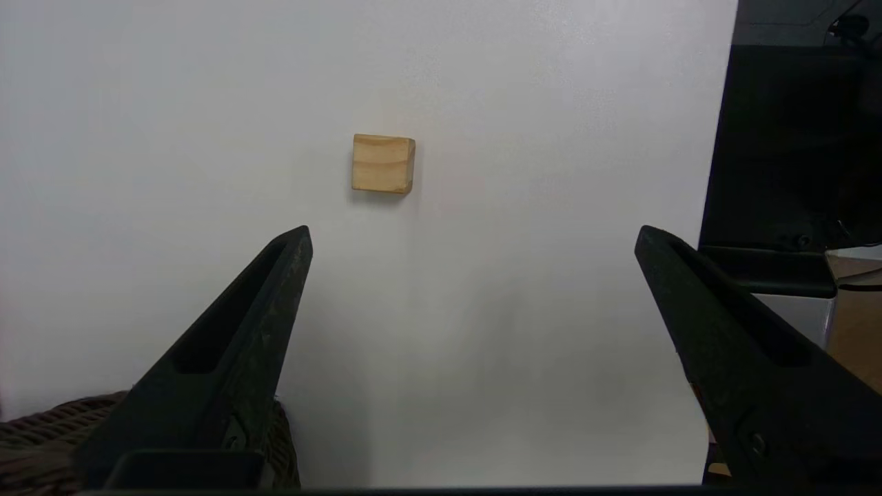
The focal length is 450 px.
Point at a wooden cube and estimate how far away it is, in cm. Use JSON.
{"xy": [381, 152], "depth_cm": 20.0}
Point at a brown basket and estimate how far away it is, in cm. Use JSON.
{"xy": [41, 436], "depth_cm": 20.4}
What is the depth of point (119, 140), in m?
0.23
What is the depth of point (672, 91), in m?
0.21
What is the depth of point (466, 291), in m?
0.23
